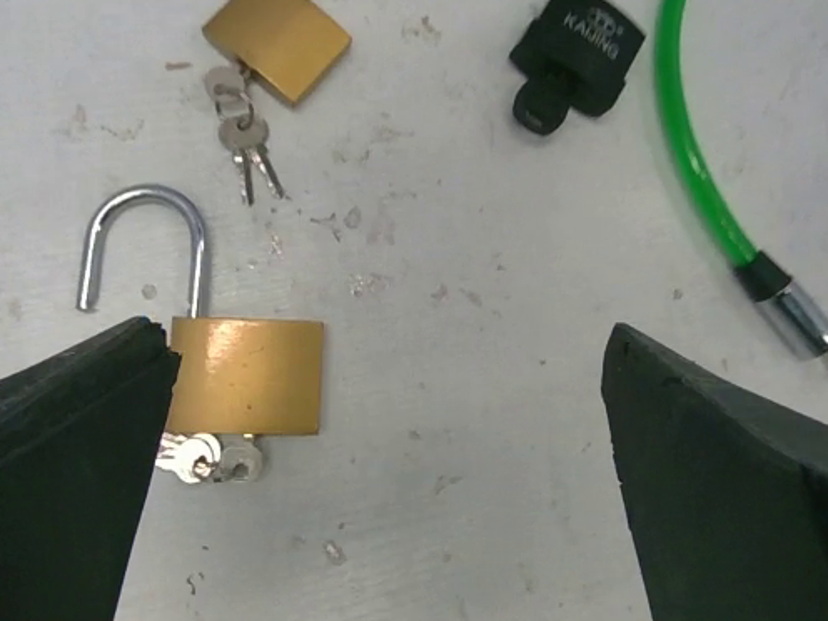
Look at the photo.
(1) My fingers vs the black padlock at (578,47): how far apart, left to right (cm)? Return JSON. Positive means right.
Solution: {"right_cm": 8.7}
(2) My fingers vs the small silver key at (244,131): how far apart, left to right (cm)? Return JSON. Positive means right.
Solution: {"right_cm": -7.4}
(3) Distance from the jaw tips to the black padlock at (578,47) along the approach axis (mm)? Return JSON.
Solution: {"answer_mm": 219}
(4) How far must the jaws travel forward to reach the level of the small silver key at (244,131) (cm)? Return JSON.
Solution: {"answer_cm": 18.2}
